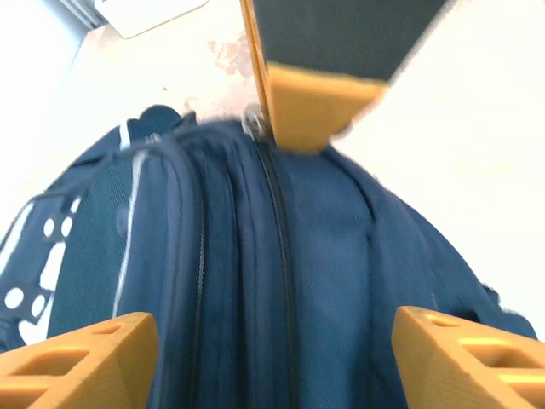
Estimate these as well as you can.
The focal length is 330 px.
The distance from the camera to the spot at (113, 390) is 71 millimetres.
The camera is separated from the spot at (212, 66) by 426 millimetres.
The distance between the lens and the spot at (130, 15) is 516 millimetres.
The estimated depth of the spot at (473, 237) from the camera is 223 millimetres.
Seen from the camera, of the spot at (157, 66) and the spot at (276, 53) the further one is the spot at (157, 66).
